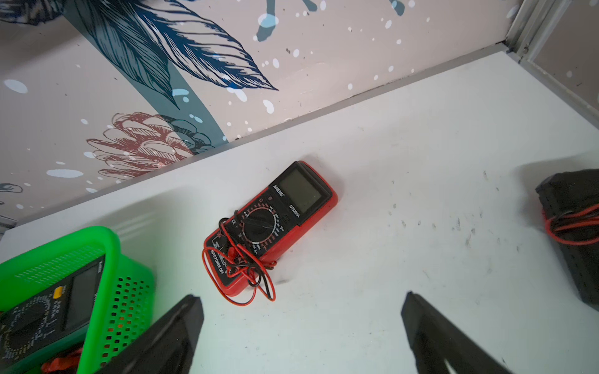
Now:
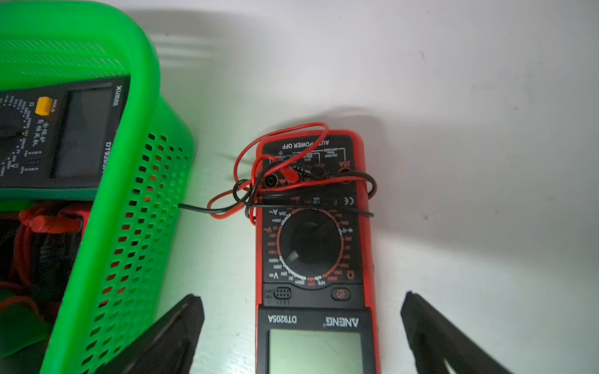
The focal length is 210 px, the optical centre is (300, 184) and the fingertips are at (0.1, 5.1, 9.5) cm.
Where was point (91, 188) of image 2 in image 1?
[85, 325]
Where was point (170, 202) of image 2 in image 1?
[139, 319]
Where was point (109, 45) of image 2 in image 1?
[93, 243]
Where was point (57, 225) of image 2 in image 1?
[65, 363]
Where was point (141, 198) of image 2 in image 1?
[117, 318]
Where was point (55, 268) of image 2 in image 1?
out of view
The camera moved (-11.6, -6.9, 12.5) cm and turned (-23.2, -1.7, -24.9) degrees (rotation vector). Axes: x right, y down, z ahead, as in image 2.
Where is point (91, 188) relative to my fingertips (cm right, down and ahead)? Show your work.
Same point in image 1: (85, 325)
Lens distortion: small, but non-square pixels can throw off triangulation
Depth by eye ≈ 13.7 cm
Right of the camera = (x - centre x) · depth / focal length = (91 - 300) · 13.7 / 210 = -13.6 cm
Down from the camera = (y - centre y) · depth / focal length = (188 - 184) · 13.7 / 210 = 0.3 cm
From the fingertips = (right, down, depth) - fingertips = (-13.6, 0.3, 13.7) - (0.1, 5.1, 9.5) = (-13.7, -4.8, 4.2) cm
Would closing now pinch that exact spot? no
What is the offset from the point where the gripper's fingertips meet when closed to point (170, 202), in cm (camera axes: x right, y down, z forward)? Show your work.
Same point in image 1: (139, 319)
Lens distortion: small, but non-square pixels can throw off triangulation
Depth by eye ≈ 17.8 cm
Right of the camera = (x - centre x) · depth / focal length = (170 - 300) · 17.8 / 210 = -11.0 cm
Down from the camera = (y - centre y) · depth / focal length = (202 - 184) · 17.8 / 210 = 1.5 cm
From the fingertips = (right, down, depth) - fingertips = (-11.0, 1.5, 17.8) - (0.1, 5.1, 9.5) = (-11.1, -3.6, 8.3) cm
Would closing now pinch that exact spot? no
